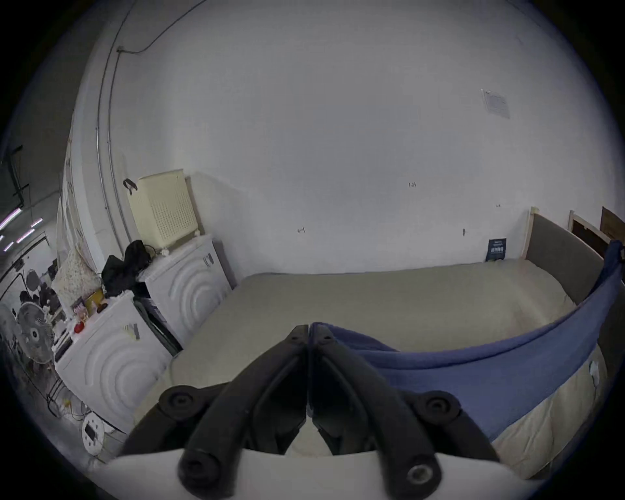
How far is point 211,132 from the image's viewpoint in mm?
912

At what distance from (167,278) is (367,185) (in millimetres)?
1133

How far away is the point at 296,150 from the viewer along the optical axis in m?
0.883

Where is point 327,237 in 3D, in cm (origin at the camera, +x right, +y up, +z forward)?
(8.4, 7.9, 105.7)

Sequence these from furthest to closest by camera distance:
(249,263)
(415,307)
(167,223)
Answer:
(249,263)
(167,223)
(415,307)

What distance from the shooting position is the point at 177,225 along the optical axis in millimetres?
970

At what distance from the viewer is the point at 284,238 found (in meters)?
1.125

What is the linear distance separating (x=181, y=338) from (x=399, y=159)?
57.77 inches

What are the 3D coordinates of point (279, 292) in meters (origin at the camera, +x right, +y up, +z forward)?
(-0.186, -0.233, 0.995)

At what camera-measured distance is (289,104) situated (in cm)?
77.4

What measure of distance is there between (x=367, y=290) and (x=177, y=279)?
992 millimetres

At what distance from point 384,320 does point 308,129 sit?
38.09 inches

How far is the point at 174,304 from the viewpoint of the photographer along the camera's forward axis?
2.512 feet

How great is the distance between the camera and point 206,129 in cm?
90.2

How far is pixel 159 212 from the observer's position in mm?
828

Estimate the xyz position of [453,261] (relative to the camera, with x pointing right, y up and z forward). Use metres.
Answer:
(0.868, -0.066, 0.925)

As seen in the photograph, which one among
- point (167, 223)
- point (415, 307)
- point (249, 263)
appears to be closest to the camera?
point (415, 307)

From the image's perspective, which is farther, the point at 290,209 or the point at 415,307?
the point at 290,209

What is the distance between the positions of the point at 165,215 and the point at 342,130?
1.115 m

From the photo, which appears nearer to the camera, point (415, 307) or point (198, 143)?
point (415, 307)

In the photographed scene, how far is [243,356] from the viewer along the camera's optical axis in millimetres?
612

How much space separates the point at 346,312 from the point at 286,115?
1.031m

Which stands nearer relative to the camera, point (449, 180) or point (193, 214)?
point (449, 180)
